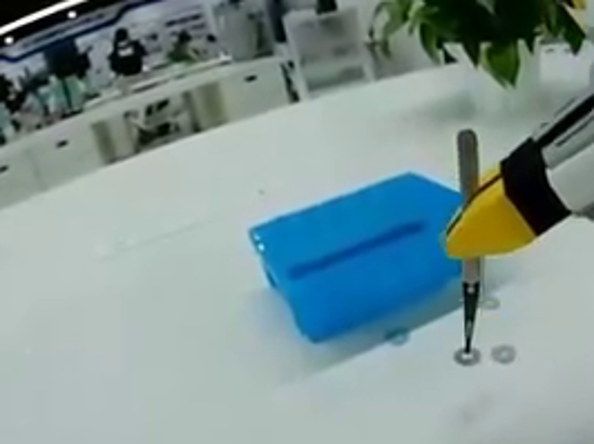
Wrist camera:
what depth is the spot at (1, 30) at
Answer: 452.5 cm
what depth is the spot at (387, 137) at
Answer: 74.2 cm
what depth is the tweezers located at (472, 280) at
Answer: 21.7 cm
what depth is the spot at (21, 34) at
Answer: 464.4 cm
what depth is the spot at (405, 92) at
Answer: 104.7 cm
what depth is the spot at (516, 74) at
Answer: 64.5 cm
